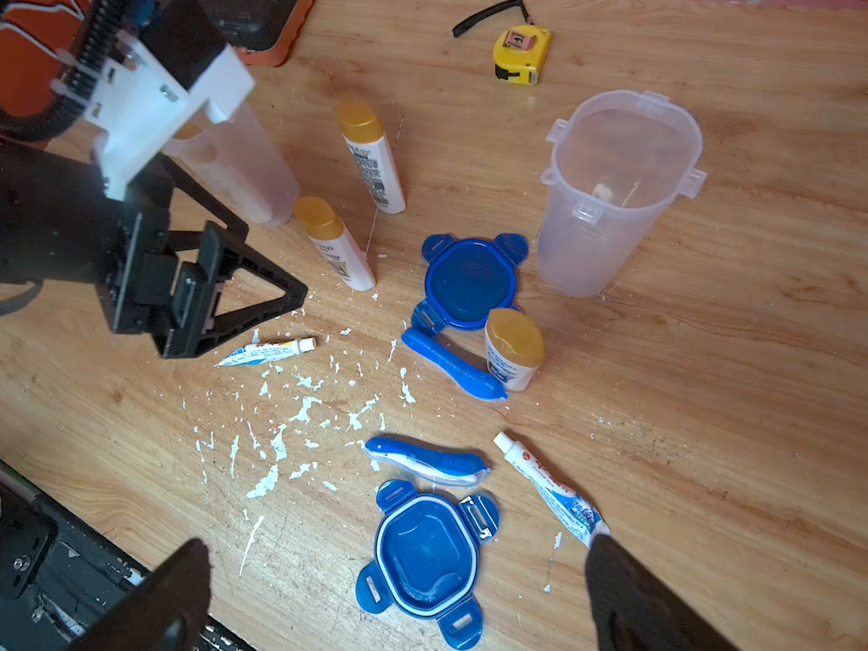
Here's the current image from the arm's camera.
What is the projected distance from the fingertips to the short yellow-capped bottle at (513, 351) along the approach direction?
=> around 0.146 m
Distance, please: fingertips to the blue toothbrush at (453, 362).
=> around 0.252 m
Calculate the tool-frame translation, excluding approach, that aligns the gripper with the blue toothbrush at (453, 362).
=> 0.045 m right and 0.082 m down
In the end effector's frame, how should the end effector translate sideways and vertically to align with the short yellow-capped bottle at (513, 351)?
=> 0.067 m right and 0.025 m down
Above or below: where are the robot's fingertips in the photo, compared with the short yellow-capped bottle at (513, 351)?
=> below
